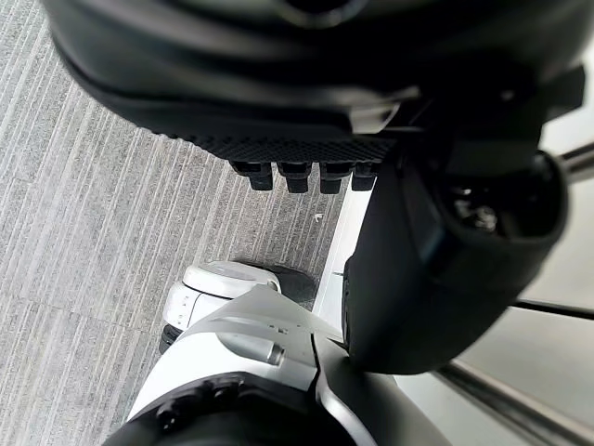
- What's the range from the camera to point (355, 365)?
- About 9.1cm.
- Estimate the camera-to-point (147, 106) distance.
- Somewhere near 5.1cm.
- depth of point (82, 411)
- Roughly 55.7cm.
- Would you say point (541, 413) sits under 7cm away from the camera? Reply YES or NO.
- NO
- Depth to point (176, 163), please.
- 60.4cm from the camera.
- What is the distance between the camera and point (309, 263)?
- Roughly 61.5cm from the viewpoint.
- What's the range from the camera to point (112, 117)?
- 59.7cm from the camera.
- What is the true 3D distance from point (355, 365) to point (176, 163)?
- I get 62.8cm.
